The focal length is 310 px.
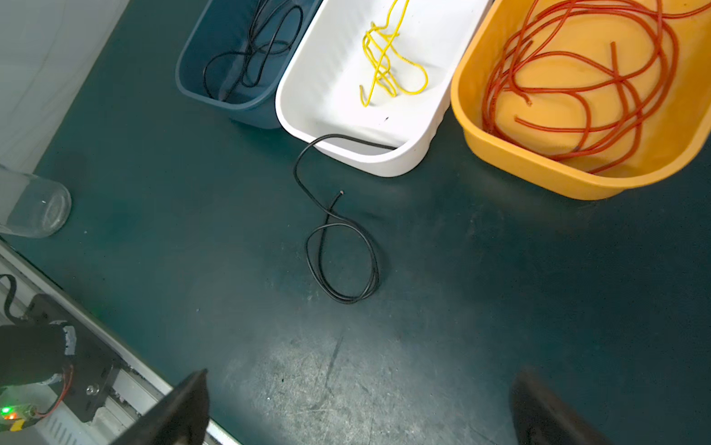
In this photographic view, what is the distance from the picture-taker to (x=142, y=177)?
44.4 cm

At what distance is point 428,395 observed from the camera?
0.26 meters

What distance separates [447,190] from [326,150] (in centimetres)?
12.1

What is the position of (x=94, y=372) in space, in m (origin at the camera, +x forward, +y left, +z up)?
(0.368, 0.305, -0.164)

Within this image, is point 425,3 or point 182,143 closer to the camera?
point 425,3

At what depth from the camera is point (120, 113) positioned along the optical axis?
500 millimetres

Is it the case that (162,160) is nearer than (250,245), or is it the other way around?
(250,245)

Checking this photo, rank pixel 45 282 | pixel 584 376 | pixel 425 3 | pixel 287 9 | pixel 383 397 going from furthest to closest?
pixel 45 282 > pixel 287 9 > pixel 425 3 > pixel 383 397 > pixel 584 376

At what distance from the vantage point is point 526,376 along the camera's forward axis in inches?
3.61

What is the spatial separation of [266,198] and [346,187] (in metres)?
0.10

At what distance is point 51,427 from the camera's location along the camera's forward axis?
0.38 m

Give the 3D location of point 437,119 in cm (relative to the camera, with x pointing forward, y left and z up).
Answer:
(27.5, -7.5, 8.9)

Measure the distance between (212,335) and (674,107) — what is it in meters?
0.47

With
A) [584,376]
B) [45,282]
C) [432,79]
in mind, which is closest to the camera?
[584,376]

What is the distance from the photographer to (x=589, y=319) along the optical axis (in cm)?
23.4

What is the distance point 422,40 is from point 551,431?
360 mm

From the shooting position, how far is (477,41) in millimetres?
249

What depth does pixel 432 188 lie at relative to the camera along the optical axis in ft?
0.98

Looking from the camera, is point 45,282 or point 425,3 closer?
point 425,3

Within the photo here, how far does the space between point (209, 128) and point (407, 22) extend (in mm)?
290

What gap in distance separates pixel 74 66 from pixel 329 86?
1.796ft

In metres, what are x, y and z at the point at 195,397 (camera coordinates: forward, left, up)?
(0.089, 0.045, -0.046)

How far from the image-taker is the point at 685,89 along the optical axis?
231mm
